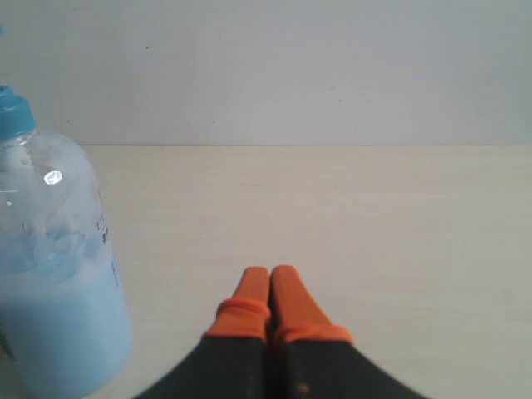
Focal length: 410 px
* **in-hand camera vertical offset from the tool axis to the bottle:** down 11.5 centimeters
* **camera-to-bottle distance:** 27.8 centimeters
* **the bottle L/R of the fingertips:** left
